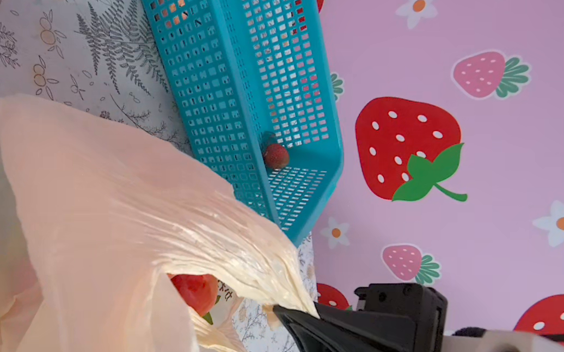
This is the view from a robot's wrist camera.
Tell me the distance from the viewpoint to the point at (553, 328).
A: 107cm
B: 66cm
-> B
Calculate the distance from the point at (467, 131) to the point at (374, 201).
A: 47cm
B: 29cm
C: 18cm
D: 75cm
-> C
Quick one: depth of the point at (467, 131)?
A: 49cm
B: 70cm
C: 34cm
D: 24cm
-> B
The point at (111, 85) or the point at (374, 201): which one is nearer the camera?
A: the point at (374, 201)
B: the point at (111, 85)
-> B
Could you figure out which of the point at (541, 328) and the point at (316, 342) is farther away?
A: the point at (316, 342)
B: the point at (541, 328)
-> B
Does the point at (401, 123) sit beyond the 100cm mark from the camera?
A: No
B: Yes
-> A
